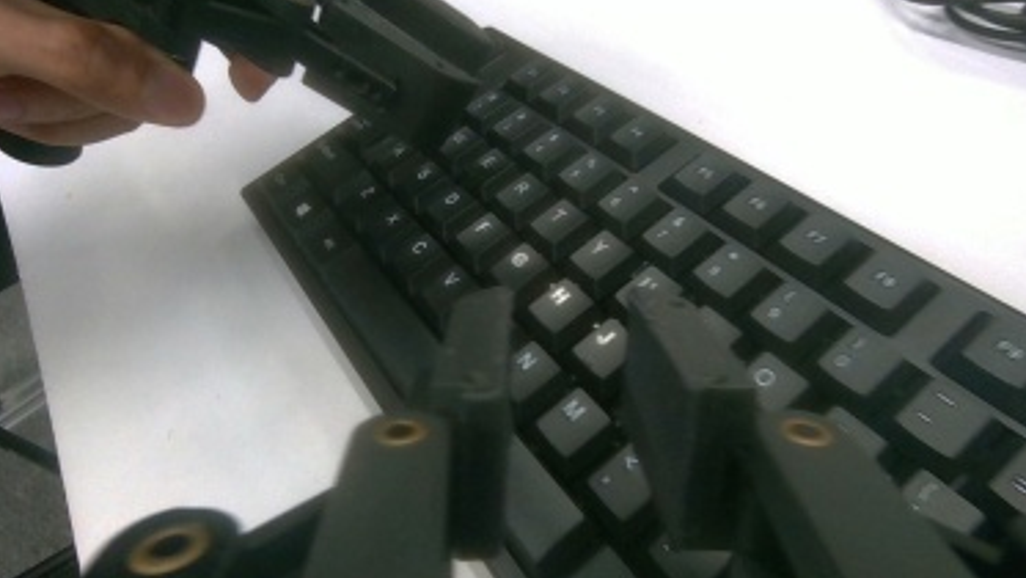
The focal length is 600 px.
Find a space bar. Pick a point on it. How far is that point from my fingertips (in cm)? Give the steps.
Where the fingertips would meet: pixel (563, 341), depth ≈ 11.2 cm
Space bar: pixel (386, 337), depth ≈ 17.2 cm
Ahead = object depth − fingertip depth = 17.2 − 11.2 = 6.0 cm
Right of the fingertips ≈ -4.6 cm
Down from the fingertips ≈ 0.3 cm
Distance = √(ahead² + right² + down²) = √(6.0² + (-4.6)² + 0.3²) = 7.6 cm
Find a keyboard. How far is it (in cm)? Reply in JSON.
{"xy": [570, 205], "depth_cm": 18.1}
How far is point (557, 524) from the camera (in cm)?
12.9
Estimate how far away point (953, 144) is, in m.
0.191
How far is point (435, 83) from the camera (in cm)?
14.9
